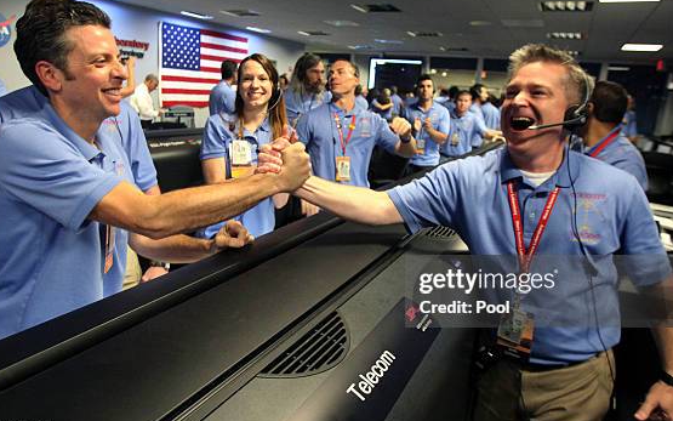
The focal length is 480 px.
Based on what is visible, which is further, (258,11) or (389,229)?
(258,11)

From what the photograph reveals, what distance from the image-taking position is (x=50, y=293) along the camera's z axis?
3.52 feet

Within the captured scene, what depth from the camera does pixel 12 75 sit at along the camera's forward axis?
26.5ft

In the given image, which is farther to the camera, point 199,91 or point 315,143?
point 199,91

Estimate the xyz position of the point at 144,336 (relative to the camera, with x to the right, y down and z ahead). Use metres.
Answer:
(-0.34, 0.22, 0.85)

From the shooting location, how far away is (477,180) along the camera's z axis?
4.37 feet

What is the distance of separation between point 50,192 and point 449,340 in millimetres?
961

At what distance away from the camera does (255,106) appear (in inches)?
93.9

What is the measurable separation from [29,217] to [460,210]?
3.52 ft

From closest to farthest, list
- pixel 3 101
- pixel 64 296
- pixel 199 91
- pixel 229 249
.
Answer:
pixel 64 296 → pixel 229 249 → pixel 3 101 → pixel 199 91

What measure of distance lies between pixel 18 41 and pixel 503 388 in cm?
150

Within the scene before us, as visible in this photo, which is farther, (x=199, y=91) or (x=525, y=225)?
(x=199, y=91)

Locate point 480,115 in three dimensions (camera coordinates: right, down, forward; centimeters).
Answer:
(196, -128, 655)

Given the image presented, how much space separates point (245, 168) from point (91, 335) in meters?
1.39

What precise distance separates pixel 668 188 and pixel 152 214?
486 cm

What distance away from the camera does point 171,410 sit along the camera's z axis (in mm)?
667

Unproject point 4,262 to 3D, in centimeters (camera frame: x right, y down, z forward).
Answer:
(-73, 12, 107)

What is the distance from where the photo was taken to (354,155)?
306 cm

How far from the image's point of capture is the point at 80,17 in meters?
1.16

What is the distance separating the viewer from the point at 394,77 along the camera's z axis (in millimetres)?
14454

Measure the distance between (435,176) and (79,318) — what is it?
98 cm

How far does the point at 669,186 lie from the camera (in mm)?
4470

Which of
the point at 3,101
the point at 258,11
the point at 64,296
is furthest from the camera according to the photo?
the point at 258,11
